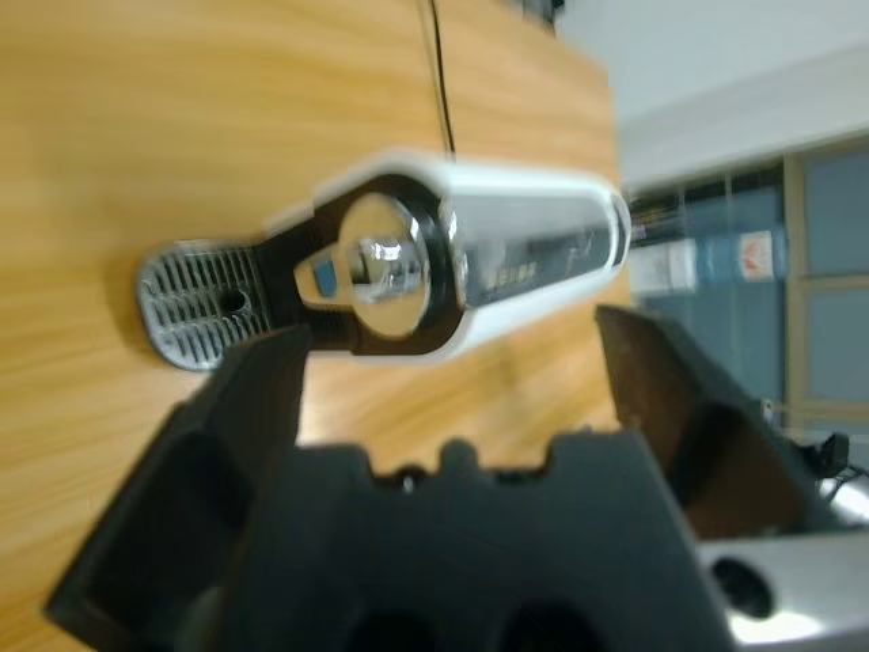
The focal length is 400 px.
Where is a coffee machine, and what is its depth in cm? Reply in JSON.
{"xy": [417, 257], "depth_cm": 17.3}
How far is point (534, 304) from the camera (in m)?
0.209
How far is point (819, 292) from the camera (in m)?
2.065
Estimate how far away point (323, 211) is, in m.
0.222
